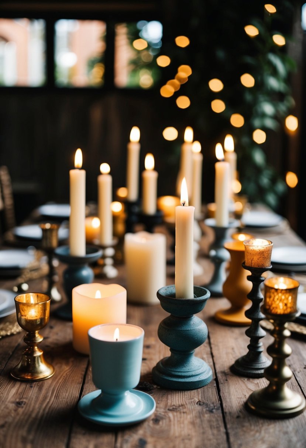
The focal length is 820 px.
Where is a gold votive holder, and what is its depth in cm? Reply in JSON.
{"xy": [32, 338], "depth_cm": 102.8}
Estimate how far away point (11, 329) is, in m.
1.175
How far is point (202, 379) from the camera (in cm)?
101.1
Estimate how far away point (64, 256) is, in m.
1.225
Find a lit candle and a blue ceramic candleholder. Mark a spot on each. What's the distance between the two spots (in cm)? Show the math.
Lit candle: at (185, 247), depth ≈ 99.8 cm
Blue ceramic candleholder: at (182, 341), depth ≈ 100.4 cm
Gap in the image plane ≈ 11.6 cm
Depth gap = 100.4 - 99.8 = 0.6 cm
Distance = sqrt(gap in the image plane^2 + depth gap^2) = sqrt(11.6^2 + 0.6^2) = 11.6 cm
